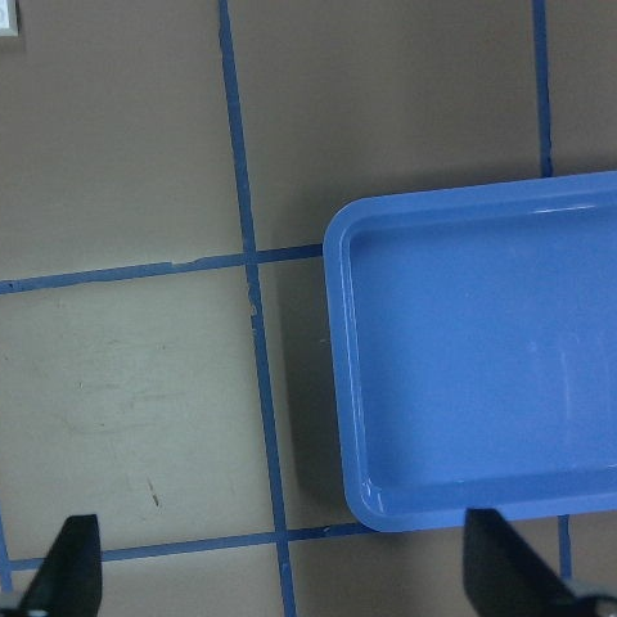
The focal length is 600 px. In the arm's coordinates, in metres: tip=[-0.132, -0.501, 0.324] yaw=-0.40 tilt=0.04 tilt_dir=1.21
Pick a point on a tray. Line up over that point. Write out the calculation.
Tray: pixel (498, 360)
Going straight down, the gripper lands at: (250, 350)
Error right in the image ≈ 0.204 m
Error up in the image ≈ -0.012 m
Image right, in the arm's axes = (cos(yaw), sin(yaw)) = (cos(-0.40), sin(-0.40)) = (0.921, -0.389)
Image up, in the arm's axes = (-sin(yaw), cos(yaw)) = (0.389, 0.921)
Move = error right × image right + error up × image up = 0.204 × (0.921, -0.389) + (-0.012) × (0.389, 0.921) = (0.183, -0.090) m
New position = tip + move = (-0.132, -0.501) + (0.183, -0.090) = (0.051, -0.591) m
Length of the move = √(0.183² + (-0.090)²) = 0.204 m
Lined up already (within 0.02 m)? 0.204 ≥ 0.02, so no
